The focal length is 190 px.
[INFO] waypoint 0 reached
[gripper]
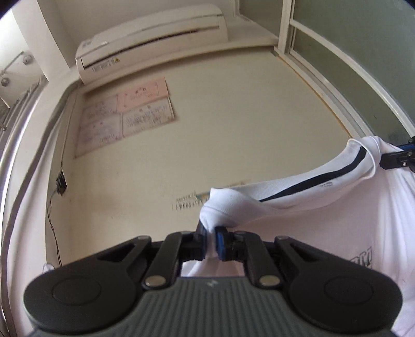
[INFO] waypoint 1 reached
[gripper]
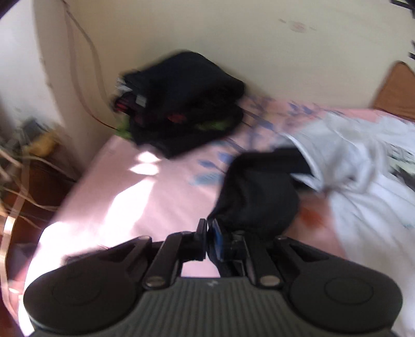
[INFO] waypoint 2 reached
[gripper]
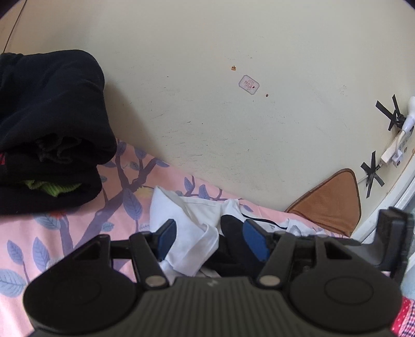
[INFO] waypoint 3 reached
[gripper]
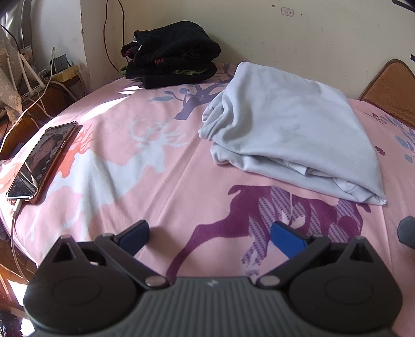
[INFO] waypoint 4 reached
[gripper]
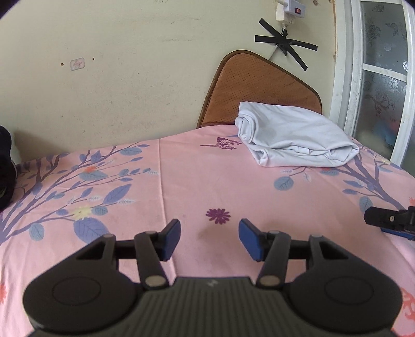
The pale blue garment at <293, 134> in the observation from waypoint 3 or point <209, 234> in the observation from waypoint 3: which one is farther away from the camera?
The pale blue garment at <293, 134> in the observation from waypoint 3.
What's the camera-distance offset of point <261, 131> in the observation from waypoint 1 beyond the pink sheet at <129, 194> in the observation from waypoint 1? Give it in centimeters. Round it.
10 cm.
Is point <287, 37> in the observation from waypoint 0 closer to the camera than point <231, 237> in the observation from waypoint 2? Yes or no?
No.
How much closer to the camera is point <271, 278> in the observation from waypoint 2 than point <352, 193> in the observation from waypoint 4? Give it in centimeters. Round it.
17 cm.
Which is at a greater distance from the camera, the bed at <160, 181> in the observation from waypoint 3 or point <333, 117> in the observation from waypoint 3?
Point <333, 117> in the observation from waypoint 3.
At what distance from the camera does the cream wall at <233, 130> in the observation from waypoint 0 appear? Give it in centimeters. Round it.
84 cm.
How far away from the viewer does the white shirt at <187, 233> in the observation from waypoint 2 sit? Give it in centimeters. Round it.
20 cm.
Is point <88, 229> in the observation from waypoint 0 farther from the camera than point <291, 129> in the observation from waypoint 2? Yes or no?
Yes.
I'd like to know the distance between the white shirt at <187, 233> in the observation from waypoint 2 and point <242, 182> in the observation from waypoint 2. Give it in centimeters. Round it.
24 cm.
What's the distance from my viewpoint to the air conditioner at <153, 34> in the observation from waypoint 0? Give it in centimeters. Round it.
99 cm.
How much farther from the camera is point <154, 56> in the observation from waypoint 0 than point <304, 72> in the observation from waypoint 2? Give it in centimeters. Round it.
81 cm.
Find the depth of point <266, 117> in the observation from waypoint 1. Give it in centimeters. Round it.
41 cm.
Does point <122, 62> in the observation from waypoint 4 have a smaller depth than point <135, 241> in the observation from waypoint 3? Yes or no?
No.
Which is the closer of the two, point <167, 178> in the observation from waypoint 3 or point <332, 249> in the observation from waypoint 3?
Point <332, 249> in the observation from waypoint 3.
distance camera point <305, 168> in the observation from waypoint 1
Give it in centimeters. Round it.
21 cm.
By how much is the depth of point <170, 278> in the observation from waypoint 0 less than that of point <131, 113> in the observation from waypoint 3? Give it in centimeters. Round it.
22 cm.
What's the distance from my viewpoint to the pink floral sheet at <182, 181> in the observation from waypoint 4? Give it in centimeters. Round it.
27 cm.
